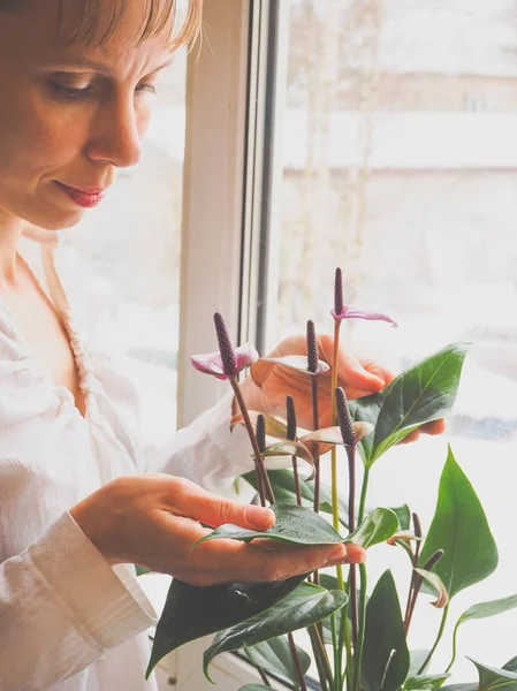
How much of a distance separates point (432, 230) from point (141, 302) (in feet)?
1.69

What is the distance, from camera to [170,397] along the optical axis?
1198 millimetres

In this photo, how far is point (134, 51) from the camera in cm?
61

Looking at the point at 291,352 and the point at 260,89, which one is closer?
the point at 291,352

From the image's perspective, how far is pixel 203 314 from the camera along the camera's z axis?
40.3 inches

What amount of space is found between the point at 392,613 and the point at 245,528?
0.19m

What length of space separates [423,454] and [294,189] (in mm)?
343

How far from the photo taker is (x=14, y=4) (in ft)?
1.90

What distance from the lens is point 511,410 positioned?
78 cm

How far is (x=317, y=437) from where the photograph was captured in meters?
0.51

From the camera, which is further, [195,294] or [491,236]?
[195,294]

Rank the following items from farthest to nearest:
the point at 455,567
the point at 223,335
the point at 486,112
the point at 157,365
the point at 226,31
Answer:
the point at 157,365 → the point at 226,31 → the point at 486,112 → the point at 455,567 → the point at 223,335

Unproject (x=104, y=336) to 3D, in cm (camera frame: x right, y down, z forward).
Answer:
(-24, -1, 122)

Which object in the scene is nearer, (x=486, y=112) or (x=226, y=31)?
(x=486, y=112)

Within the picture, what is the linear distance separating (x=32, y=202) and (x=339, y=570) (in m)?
0.38

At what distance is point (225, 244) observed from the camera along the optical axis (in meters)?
0.99

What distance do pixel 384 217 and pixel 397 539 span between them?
0.41 m

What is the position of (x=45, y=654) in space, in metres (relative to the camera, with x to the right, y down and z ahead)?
(-0.15, 0.22, 0.57)

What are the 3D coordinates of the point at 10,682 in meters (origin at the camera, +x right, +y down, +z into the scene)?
(-0.18, 0.24, 0.57)

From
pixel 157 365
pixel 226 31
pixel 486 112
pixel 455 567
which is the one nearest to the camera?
pixel 455 567

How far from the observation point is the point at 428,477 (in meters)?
0.88

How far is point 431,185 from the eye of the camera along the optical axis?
82cm

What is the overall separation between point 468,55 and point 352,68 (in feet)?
0.46
